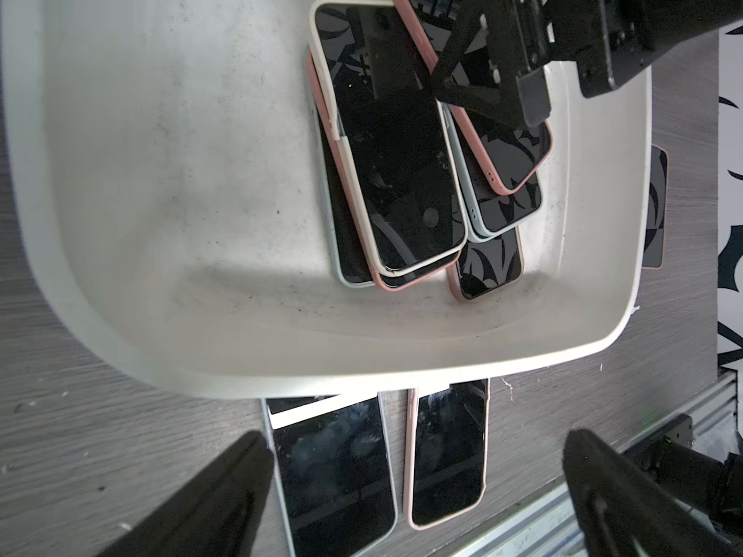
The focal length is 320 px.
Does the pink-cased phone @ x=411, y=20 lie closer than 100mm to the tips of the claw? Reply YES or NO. NO
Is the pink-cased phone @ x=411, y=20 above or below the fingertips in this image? above
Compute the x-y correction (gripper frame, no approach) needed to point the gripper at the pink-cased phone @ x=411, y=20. 2mm to the right; 129mm up
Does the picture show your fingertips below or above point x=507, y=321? below
